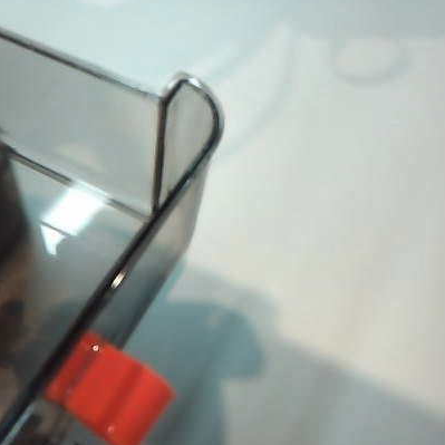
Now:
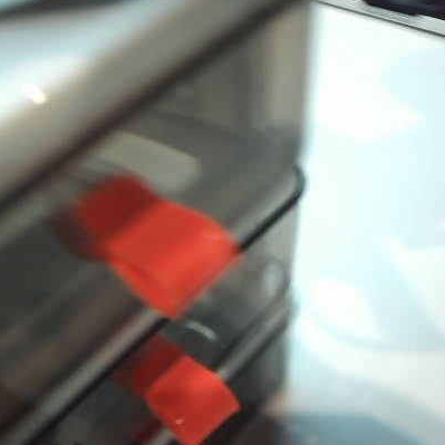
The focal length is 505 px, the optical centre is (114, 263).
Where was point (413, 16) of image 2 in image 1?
out of view
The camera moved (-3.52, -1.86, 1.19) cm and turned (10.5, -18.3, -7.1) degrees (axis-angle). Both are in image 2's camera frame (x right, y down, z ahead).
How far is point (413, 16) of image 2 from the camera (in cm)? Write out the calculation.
Same point in image 1: out of view, so can't triangulate
Depth ~ 37.8 cm
